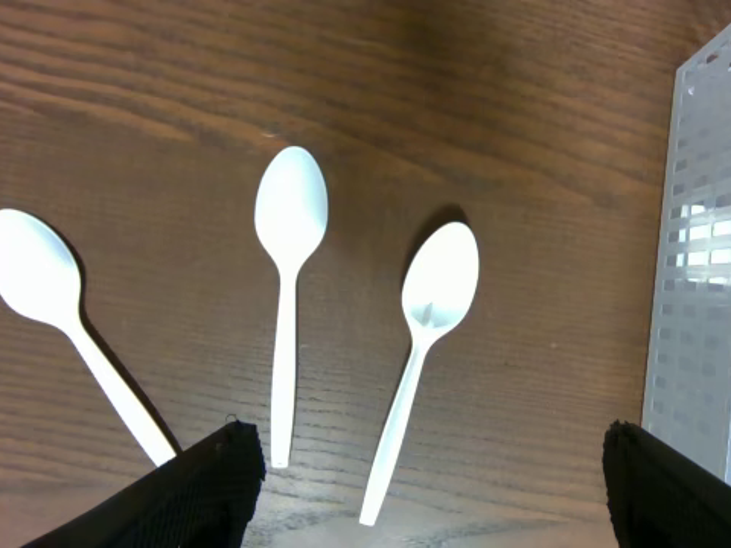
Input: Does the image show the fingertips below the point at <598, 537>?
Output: no
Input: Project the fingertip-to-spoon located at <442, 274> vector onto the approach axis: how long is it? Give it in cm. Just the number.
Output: 16.7
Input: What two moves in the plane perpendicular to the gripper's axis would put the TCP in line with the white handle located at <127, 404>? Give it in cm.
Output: 15.2 left, then 9.7 down
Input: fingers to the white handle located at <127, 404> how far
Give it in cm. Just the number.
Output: 21.9
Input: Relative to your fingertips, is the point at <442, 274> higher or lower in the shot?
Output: higher
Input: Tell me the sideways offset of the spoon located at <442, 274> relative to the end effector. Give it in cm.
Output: 0.9 right
